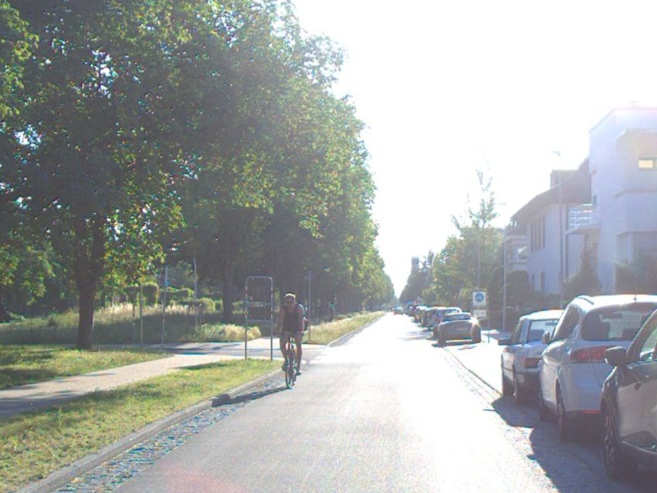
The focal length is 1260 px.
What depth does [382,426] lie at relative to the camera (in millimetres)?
15079

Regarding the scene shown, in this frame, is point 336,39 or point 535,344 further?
point 336,39

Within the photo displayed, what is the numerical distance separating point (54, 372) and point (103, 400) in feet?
22.7

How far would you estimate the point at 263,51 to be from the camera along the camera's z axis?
33491 mm

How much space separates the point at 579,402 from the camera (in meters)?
13.6

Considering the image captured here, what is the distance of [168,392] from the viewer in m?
20.7

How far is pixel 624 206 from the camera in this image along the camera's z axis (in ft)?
171

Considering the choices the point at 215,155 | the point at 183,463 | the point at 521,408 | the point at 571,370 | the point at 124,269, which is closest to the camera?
the point at 183,463

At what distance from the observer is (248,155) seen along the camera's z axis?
107ft

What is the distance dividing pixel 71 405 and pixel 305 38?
17.3 meters

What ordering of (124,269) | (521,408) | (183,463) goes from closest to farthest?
(183,463) → (521,408) → (124,269)

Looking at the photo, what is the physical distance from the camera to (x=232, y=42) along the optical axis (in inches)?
1304

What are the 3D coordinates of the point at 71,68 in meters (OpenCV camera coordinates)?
(-4.74, -3.13, 23.30)

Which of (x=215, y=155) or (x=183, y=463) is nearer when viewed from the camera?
(x=183, y=463)

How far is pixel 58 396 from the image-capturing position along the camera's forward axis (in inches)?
742

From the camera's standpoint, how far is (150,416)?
51.9 feet

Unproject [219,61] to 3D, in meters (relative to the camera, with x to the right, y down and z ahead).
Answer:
(-2.74, -4.44, 31.86)

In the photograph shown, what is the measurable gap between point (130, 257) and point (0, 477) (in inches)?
998

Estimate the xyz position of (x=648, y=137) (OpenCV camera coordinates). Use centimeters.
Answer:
(1379, -446, 5435)

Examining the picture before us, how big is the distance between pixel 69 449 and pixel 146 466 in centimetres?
116

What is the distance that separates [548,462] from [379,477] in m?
2.02

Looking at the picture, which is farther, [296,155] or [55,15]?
[296,155]

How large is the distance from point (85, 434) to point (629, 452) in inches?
242
